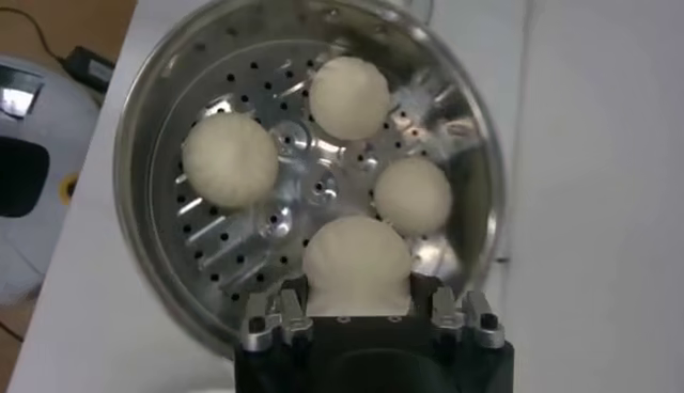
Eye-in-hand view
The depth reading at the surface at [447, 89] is 31 cm.
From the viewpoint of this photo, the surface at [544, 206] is 52 cm away.
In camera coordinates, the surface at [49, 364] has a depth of 36 cm.
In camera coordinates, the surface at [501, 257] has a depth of 56 cm.
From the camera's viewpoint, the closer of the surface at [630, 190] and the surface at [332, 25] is the surface at [332, 25].
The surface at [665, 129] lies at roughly 40 cm from the camera.
